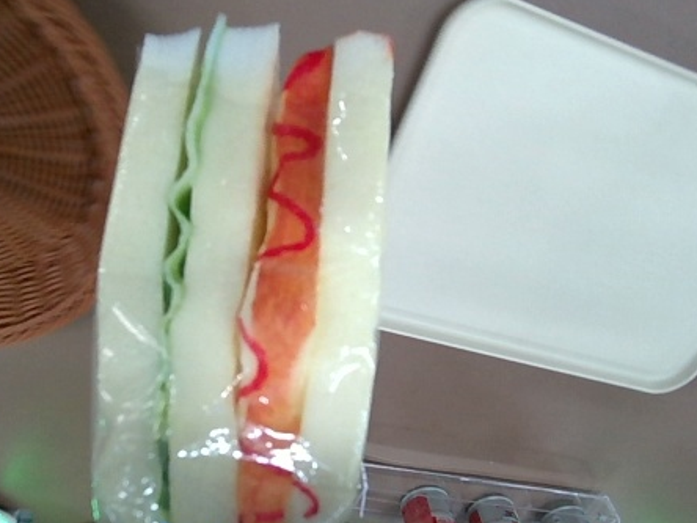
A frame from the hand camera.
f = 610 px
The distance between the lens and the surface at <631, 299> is 54.9 cm.
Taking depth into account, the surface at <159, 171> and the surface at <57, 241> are 35.8 cm apart.
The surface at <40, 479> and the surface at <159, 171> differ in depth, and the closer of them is the surface at <159, 171>.
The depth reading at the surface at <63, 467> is 57.1 cm.
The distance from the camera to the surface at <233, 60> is 12.1 cm.
